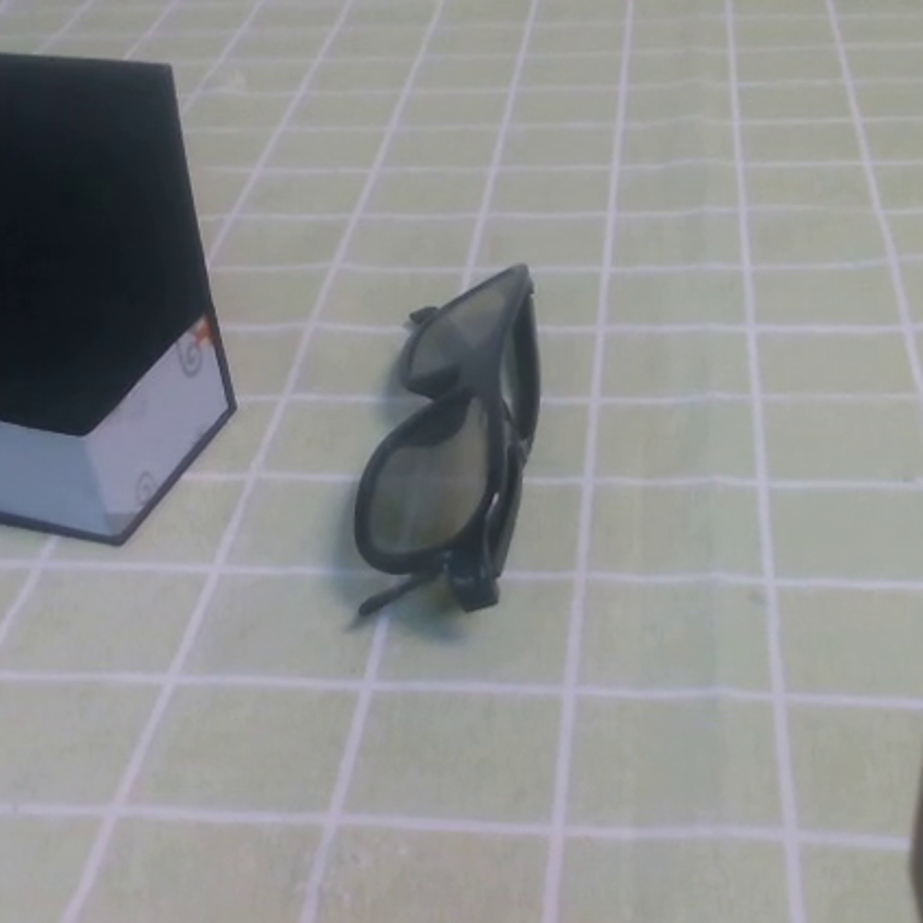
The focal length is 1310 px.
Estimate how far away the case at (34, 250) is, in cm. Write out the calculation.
Physical size ≈ 12.5 cm
Edge pixels: (34, 57), (34, 527)
Size in the image = 527 − 57 = 470 px
Distance = focal length × physical size / size in the image = 1310 × 12.5 / 470 = 34.8 cm
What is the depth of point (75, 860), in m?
0.282
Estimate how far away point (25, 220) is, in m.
0.370
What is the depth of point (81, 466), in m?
0.347
